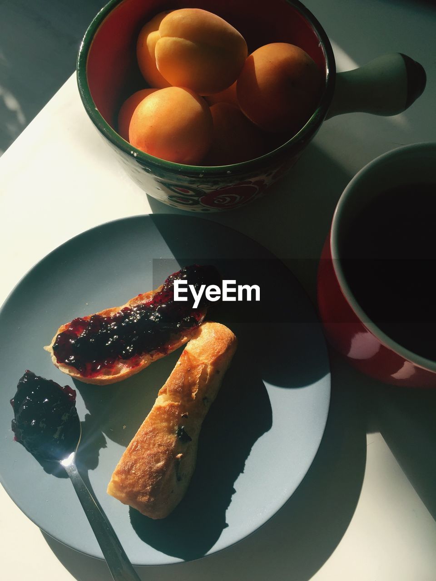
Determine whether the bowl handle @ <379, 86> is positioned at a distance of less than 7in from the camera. No.
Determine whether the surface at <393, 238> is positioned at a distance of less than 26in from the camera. Yes.
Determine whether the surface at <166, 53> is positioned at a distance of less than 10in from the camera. No.
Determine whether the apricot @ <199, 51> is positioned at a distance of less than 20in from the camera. Yes.
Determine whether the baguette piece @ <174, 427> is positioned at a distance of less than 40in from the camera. Yes.
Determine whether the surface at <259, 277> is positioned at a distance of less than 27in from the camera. Yes.
